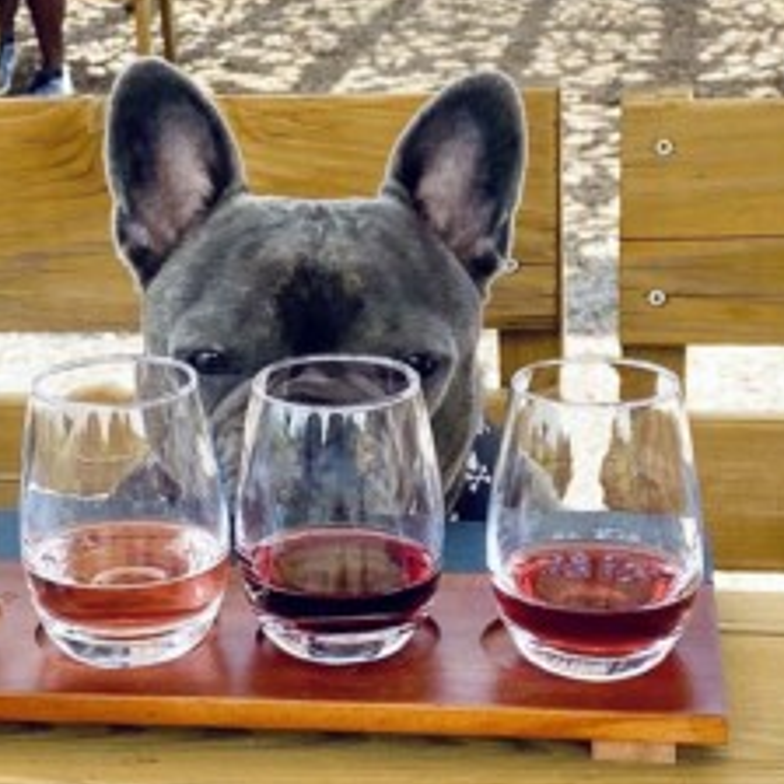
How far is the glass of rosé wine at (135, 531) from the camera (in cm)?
90.0
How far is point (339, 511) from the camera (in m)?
0.880
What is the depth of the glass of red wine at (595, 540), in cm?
88.8
